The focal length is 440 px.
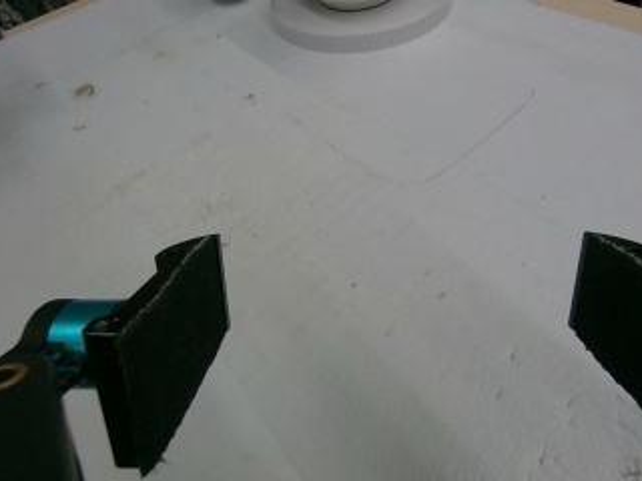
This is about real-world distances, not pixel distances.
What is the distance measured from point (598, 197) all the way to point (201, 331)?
0.230 metres

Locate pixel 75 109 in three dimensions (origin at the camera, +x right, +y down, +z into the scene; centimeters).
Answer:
(-20.1, -10.8, 37.1)

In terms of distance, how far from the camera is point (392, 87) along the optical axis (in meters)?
0.320

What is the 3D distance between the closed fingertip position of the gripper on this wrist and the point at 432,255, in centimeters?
12.0

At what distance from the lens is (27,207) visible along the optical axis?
302 millimetres

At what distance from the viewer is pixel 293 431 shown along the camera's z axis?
183 mm

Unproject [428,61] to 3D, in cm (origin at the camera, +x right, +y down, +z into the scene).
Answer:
(8.4, -14.0, 33.4)

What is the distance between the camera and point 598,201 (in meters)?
0.228

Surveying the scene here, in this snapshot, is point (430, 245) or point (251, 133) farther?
point (251, 133)

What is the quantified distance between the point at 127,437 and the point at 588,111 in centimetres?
31.1

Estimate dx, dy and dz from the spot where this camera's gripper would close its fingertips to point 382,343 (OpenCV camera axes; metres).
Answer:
(0.012, 0.039, 0.088)

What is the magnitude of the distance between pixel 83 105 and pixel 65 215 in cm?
13.0

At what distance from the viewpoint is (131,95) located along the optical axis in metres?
0.370

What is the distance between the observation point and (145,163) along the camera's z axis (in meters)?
0.310

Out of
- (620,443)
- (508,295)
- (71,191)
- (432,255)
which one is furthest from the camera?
(71,191)

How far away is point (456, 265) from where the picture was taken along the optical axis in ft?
0.716

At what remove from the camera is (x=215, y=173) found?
11.46 inches

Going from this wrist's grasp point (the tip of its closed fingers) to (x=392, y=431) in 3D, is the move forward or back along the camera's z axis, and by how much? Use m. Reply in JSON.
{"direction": "forward", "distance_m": 0.064}

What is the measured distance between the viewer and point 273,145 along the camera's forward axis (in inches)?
11.77

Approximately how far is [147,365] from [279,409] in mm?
129

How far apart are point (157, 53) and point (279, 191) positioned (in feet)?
0.770

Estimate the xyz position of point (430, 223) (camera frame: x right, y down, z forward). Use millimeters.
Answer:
(61, -9, 237)

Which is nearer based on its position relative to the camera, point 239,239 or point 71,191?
point 239,239

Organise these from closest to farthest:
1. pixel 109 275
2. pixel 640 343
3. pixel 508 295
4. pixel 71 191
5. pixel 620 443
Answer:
pixel 640 343
pixel 620 443
pixel 508 295
pixel 109 275
pixel 71 191

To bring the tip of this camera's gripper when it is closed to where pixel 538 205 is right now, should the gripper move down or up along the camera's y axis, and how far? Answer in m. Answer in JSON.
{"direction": "up", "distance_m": 0.028}
